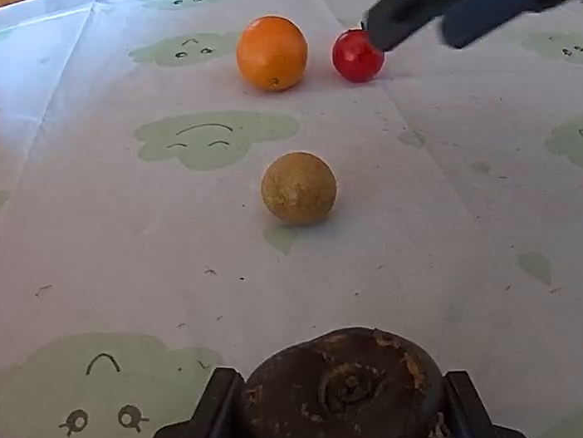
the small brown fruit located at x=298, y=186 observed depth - 15.8 centimeters
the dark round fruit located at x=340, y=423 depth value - 9.7 centimeters
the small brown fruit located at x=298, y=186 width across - 2.4 centimeters
